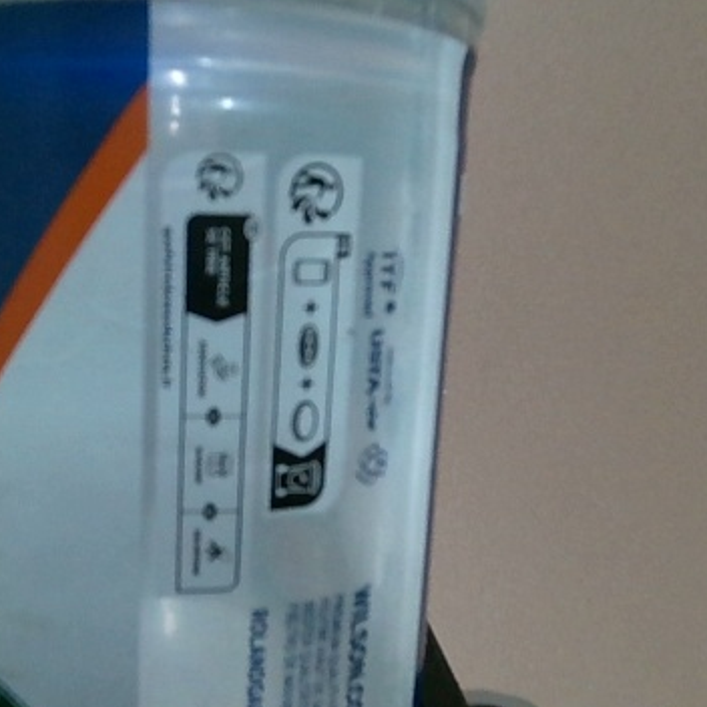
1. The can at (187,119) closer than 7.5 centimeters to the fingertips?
no
